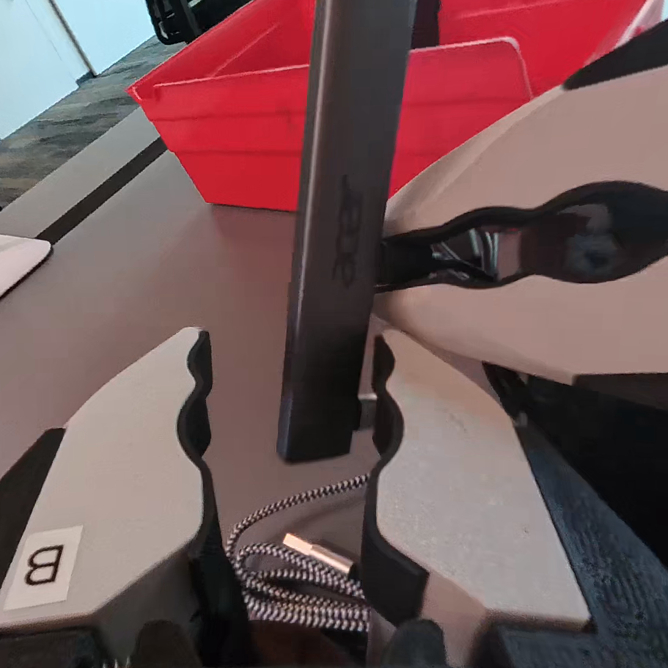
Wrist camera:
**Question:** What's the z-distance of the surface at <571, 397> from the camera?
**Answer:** 18.8 centimeters.

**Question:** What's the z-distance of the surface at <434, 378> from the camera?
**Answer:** 11.7 centimeters.

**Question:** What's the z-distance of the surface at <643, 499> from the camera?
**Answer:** 15.6 centimeters.

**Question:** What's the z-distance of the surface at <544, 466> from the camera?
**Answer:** 9.1 centimeters.

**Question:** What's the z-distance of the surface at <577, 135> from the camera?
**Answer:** 11.5 centimeters.

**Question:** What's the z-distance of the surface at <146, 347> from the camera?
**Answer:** 31.2 centimeters.

